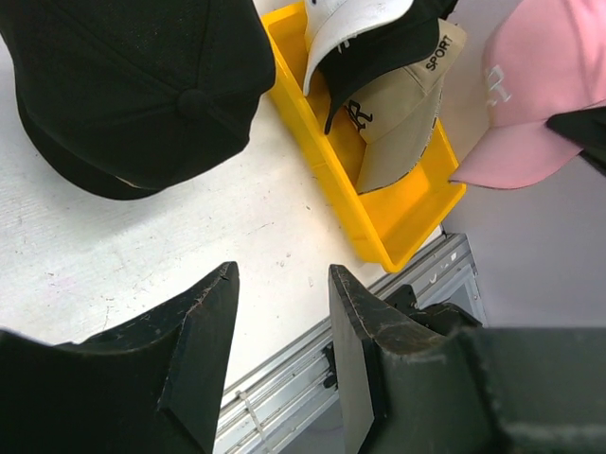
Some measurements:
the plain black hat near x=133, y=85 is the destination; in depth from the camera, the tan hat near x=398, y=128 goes closer
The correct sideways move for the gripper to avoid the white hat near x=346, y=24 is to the left.
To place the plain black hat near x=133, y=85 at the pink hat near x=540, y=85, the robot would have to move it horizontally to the right in the image.
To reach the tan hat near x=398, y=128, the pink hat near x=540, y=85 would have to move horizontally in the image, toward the left.
